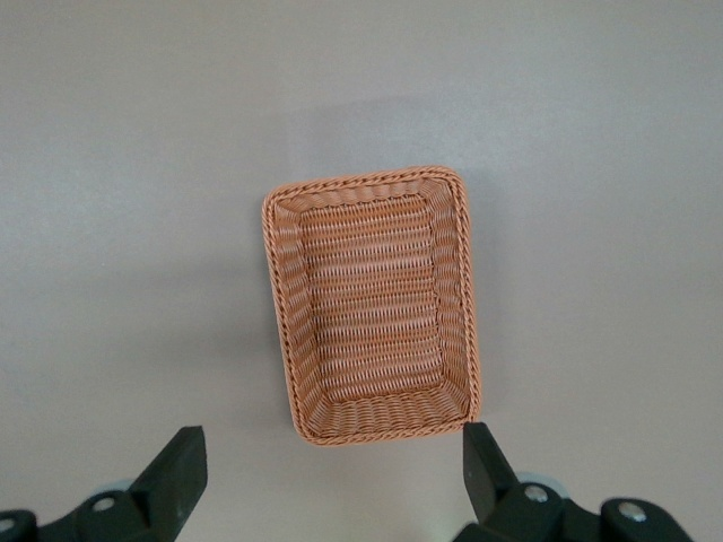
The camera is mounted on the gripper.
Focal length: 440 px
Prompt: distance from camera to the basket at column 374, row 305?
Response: About 60.0 cm.

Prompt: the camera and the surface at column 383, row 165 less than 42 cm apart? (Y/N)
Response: N.

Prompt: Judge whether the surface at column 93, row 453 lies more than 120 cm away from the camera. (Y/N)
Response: N.

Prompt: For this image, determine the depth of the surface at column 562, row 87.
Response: About 54.9 cm.

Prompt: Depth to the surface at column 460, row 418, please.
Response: About 57.1 cm.

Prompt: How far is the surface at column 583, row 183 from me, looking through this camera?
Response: About 56.9 cm.

